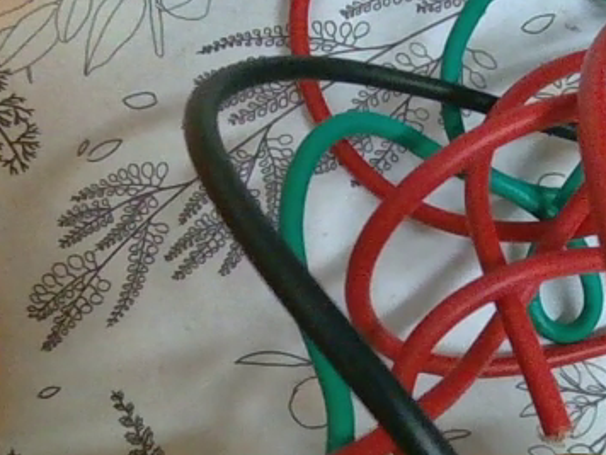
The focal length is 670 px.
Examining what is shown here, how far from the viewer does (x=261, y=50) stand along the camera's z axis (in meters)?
0.117

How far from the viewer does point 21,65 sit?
0.120m

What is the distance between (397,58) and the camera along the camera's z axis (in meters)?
0.115

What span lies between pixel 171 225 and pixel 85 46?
1.40 inches

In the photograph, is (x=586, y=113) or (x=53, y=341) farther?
(x=53, y=341)

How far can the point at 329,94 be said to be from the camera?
4.51 inches

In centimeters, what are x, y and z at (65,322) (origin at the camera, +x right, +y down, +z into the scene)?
(-3.7, 1.5, 10.9)

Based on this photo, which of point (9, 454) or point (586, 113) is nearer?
point (586, 113)

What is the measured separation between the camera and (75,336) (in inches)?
4.25

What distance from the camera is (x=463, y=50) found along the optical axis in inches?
4.34

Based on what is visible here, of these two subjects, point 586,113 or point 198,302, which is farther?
point 198,302

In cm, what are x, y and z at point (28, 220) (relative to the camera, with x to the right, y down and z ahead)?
(-4.4, -0.1, 11.3)

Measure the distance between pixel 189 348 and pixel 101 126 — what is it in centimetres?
4.0

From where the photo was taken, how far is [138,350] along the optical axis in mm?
107

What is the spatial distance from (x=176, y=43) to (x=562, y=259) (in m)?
0.076

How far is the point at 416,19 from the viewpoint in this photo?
0.117 meters

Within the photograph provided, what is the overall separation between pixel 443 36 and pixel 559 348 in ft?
0.187
